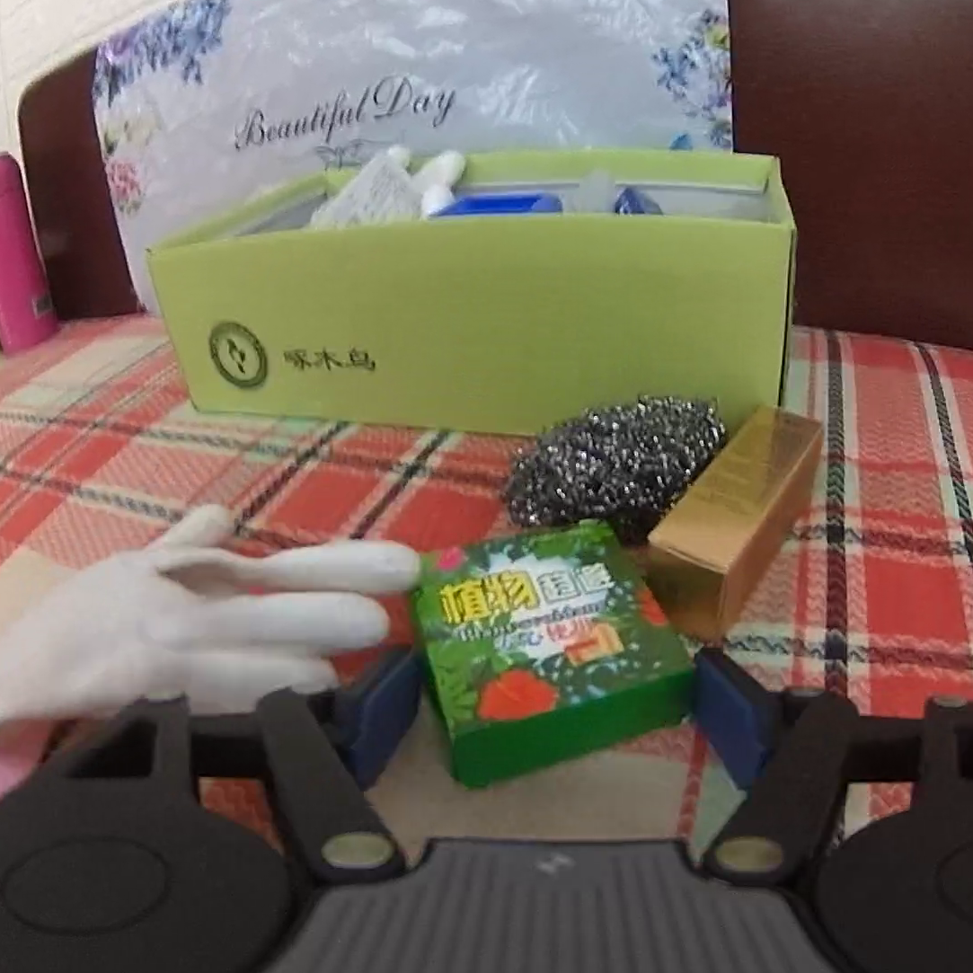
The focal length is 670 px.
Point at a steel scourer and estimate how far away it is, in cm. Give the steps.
Location: (614, 473)
Edge pixels: (523, 448), (697, 478)
Size in pixels = √((697 - 523)² + (478 - 448)²) = 177 px
True size ≈ 5.1 cm
Depth = focal length · true size / size in pixels = 670 · 5.1 / 177 = 19.3 cm
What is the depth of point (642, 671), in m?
0.130
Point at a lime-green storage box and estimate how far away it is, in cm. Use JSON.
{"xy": [480, 320], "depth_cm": 22.9}
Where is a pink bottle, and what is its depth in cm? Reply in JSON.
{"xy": [8, 257], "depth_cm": 42.4}
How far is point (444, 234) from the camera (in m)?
0.211
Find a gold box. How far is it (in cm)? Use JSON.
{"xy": [740, 526], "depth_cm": 17.0}
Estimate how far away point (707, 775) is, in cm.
13.9
